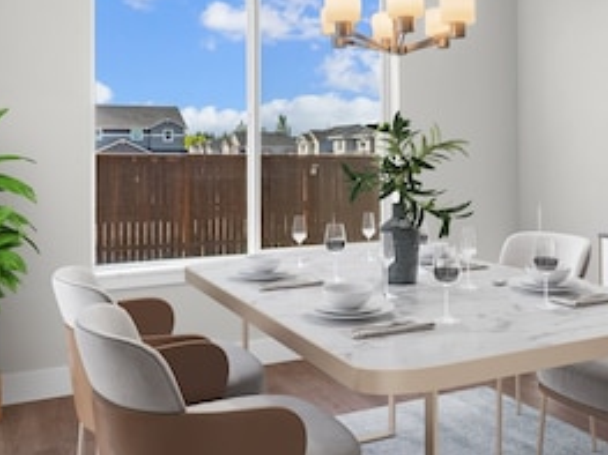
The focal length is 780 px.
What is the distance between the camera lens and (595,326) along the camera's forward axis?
6.11ft

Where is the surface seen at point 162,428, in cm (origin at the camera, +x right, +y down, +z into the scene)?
(-27, 39, 162)

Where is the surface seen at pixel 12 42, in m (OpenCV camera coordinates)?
(-1.40, -0.92, 4.04)

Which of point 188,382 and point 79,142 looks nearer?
point 188,382

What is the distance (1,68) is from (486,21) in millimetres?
2941

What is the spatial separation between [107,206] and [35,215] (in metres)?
0.41

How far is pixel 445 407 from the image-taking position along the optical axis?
3.63 metres

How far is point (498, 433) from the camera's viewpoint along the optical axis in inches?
114

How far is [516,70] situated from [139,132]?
2.51 metres

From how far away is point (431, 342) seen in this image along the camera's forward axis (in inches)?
70.4

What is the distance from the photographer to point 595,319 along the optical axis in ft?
6.35

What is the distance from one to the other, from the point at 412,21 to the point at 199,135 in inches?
85.4

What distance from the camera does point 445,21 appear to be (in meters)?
2.81

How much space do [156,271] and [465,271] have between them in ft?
7.22

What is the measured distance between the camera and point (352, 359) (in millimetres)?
1677

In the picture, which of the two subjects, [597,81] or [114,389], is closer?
[114,389]

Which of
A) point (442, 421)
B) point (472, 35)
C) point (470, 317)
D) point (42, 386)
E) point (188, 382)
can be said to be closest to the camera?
point (470, 317)

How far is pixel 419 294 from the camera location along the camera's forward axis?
7.83 feet

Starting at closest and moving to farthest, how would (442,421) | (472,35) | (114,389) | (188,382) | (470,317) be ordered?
(114,389)
(470,317)
(188,382)
(442,421)
(472,35)

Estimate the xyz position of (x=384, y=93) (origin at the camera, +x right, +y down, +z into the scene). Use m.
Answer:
(0.53, -0.87, 4.94)

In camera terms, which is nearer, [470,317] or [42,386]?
[470,317]

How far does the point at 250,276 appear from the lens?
272 centimetres

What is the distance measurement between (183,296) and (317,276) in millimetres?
1871
